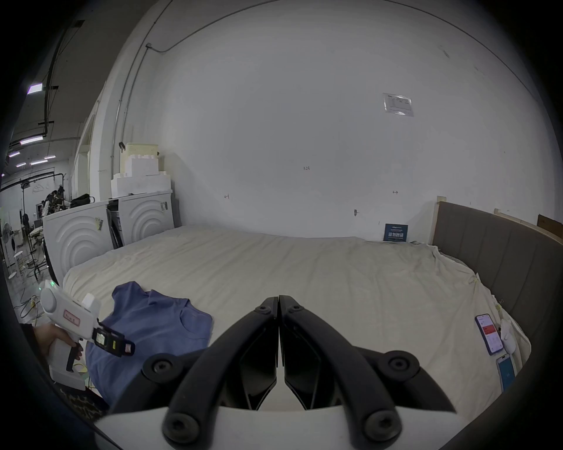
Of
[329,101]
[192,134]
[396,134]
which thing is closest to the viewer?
[396,134]

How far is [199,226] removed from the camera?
1375 mm

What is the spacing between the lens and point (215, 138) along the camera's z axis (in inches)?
47.76

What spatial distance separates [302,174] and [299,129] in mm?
323

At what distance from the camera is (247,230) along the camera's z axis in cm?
130.6

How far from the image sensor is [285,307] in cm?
8.7

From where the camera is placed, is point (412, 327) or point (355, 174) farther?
point (355, 174)

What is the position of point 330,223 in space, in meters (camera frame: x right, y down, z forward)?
(0.329, -0.016, 1.101)

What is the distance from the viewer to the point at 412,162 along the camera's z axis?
2.736 ft

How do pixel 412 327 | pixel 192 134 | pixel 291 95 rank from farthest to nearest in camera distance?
1. pixel 192 134
2. pixel 291 95
3. pixel 412 327

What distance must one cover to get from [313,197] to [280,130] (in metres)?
0.527

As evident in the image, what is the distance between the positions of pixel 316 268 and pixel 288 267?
0.118 metres

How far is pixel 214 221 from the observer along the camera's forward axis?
4.551 feet

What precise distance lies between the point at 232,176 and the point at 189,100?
1039 mm

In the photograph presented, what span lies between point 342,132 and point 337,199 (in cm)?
45.5

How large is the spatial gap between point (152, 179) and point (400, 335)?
5.967ft

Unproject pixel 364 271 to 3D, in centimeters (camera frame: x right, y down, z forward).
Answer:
(34.0, 19.0, 61.2)

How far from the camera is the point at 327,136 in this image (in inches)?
38.42

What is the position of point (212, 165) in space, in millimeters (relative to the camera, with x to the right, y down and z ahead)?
(-587, -511, 1274)

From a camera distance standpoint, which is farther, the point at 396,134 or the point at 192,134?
the point at 192,134

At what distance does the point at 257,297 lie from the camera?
19.07 inches

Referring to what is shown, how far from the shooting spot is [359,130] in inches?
35.44
